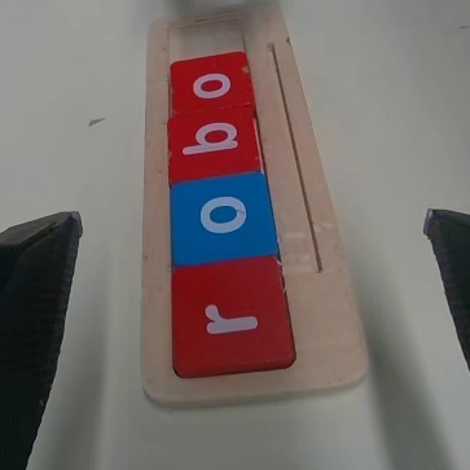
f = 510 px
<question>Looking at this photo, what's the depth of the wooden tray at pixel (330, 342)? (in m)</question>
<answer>0.121 m</answer>
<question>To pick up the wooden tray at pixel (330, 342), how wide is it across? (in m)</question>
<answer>0.054 m</answer>
